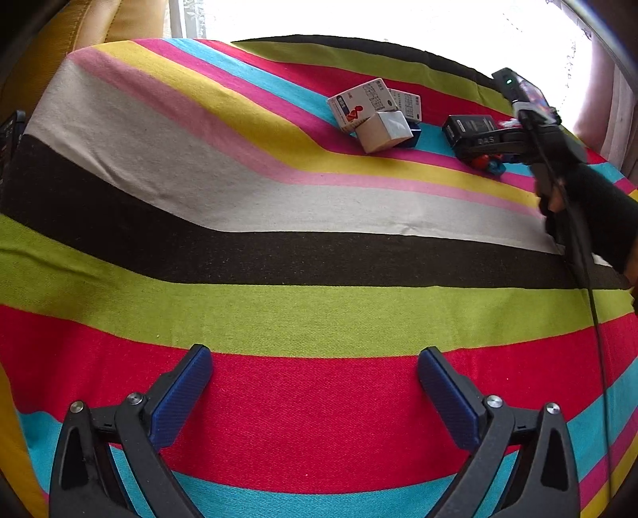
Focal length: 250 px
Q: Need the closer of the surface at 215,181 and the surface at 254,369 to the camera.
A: surface at 254,369
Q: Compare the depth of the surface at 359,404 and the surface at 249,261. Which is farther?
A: surface at 249,261
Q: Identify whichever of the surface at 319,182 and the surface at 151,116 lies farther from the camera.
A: surface at 319,182
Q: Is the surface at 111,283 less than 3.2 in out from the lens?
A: No.
